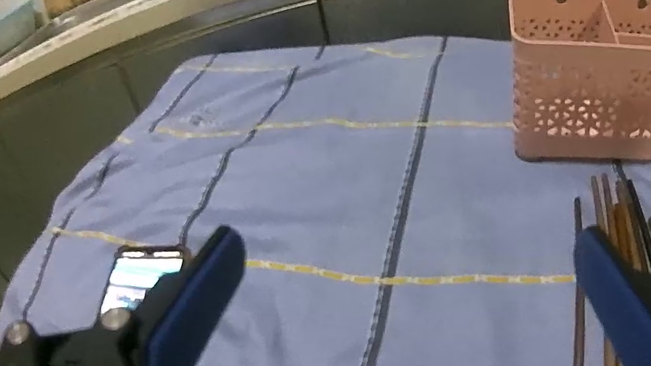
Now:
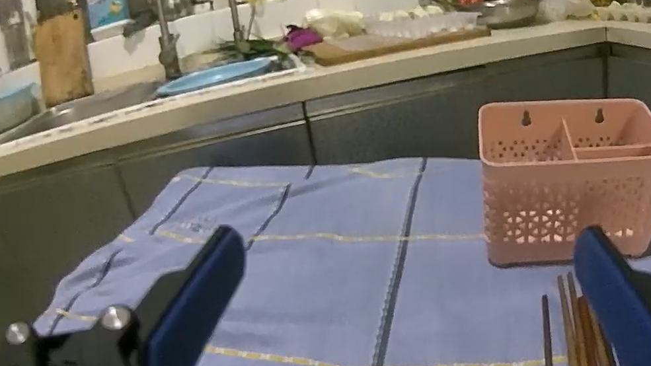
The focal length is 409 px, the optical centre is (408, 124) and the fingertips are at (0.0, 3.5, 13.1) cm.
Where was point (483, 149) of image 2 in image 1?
[514, 25]
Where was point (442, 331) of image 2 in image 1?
[463, 235]
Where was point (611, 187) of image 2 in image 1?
out of view
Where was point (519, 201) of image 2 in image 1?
[553, 86]
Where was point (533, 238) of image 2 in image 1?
[567, 130]
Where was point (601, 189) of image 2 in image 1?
[646, 82]
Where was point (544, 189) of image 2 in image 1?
[582, 75]
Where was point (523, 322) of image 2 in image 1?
[553, 229]
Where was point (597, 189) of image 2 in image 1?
[642, 81]
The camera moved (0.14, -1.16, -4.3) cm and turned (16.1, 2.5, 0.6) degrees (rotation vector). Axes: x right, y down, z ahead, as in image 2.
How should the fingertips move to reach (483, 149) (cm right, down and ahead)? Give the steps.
Same point in image 1: (514, 25)
Lens distortion: small
Corrected for the turn = (514, 25) rotated by (-16.1, -2.5, -0.6) degrees = (492, 141)
Shift in x = 492 - 483 = 9 px, too small to triangulate
Depth by eye ~ 35.3 cm
Right of the camera = (x - centre x) * depth / focal length = (483 - 408) * 35.3 / 409 = 6.5 cm
Down from the camera = (y - centre y) * depth / focal length = (149 - 124) * 35.3 / 409 = 2.2 cm
Offset = (right, down, depth) - fingertips = (6.5, 2.2, 35.3) - (0.0, 3.5, 13.1) = (6.5, -1.3, 22.2) cm
Between the fingers? no
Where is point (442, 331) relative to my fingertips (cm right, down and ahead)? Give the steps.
Same point in image 1: (463, 235)
Lens distortion: too large to triangulate
Depth by eye ~ 27.6 cm
Right of the camera ~ 2.5 cm
Down from the camera ~ 15.4 cm
Offset = (right, down, depth) - fingertips = (2.5, 15.4, 27.6) - (0.0, 3.5, 13.1) = (2.5, 11.9, 14.5) cm
Between the fingers? no
